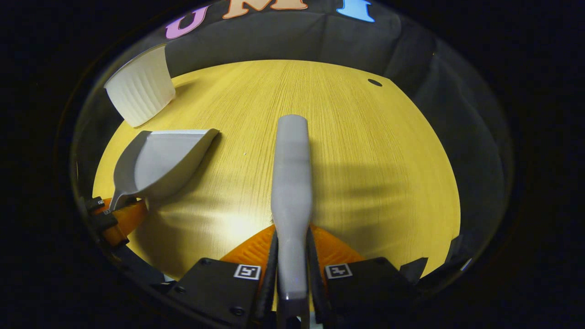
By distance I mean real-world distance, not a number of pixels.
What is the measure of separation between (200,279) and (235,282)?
2.1 cm

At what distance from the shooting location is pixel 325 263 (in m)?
0.08

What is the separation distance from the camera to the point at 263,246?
10.2 centimetres

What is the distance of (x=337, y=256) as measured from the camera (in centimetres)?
8.7

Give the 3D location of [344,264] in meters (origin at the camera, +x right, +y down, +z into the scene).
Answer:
(0.033, 0.057, 0.070)

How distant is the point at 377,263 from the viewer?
2.55 inches

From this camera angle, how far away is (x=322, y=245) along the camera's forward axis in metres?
0.10

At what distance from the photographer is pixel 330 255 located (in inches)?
3.52

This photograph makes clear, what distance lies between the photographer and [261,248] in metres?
0.10

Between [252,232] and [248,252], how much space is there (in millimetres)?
67

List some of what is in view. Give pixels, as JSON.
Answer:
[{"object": "bin", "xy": [139, 91]}, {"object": "dustpan", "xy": [160, 162]}, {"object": "desktop", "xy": [365, 160]}]

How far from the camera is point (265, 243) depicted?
105 mm

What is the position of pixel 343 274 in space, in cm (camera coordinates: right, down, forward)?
(3.0, 5.9, 6.2)
